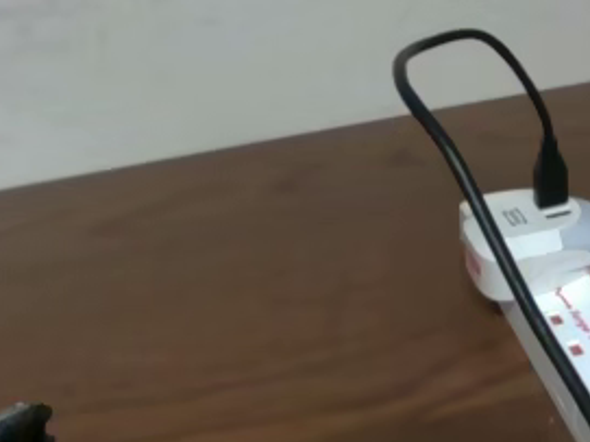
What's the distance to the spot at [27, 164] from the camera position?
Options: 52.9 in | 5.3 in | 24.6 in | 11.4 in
24.6 in
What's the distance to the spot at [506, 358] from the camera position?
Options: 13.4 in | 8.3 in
13.4 in
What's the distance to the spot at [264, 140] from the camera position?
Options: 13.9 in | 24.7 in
24.7 in
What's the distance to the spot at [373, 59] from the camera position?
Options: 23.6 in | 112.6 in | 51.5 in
23.6 in
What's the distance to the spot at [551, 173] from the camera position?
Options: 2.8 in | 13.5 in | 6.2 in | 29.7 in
13.5 in
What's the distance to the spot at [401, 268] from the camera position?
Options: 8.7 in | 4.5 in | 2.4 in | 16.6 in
16.6 in
